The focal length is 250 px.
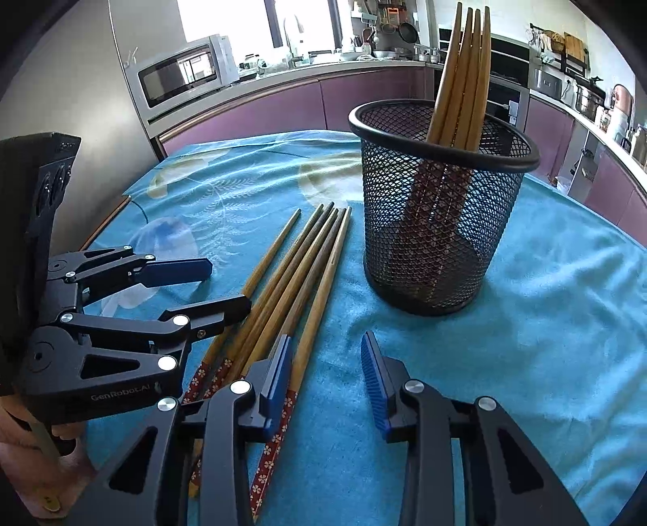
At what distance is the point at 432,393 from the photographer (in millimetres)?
72

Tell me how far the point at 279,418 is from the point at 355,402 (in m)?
0.045

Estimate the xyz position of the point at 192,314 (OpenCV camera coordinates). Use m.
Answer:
(-0.067, 0.017, 0.113)

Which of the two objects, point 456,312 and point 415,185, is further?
point 456,312

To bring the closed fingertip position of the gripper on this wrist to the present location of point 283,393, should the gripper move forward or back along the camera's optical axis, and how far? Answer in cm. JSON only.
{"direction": "back", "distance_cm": 4.0}

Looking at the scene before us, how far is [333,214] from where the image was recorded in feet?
0.640

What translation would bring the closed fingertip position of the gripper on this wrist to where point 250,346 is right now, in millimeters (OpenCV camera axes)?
(-43, 1, 3)

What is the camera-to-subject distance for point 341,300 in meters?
0.148

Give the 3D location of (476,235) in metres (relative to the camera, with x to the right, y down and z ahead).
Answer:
(0.065, -0.019, 0.090)

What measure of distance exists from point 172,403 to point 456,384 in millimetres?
124

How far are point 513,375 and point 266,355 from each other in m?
0.139

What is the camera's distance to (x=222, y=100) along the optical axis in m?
0.591

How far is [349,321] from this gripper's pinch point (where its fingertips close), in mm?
21

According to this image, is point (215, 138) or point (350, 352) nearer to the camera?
point (350, 352)

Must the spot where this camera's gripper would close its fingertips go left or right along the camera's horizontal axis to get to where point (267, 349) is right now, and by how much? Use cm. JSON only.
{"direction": "left", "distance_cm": 3.2}

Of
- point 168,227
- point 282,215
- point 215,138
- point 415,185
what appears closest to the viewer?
point 415,185

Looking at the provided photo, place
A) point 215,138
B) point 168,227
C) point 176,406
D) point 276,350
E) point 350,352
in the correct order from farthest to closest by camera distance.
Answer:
point 215,138 → point 168,227 → point 350,352 → point 276,350 → point 176,406

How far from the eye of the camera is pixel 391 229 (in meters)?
0.109

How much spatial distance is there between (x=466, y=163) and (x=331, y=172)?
20.1 centimetres

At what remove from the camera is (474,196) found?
0.246 ft

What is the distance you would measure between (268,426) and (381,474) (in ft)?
0.208

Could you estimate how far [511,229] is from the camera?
16.4 centimetres

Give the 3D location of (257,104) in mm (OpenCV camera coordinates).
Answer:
(-233, -616, 690)

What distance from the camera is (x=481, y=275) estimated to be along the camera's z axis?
0.120 meters

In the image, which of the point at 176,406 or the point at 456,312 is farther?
the point at 456,312

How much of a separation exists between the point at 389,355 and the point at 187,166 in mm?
414

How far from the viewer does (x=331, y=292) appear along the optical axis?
15.3 centimetres
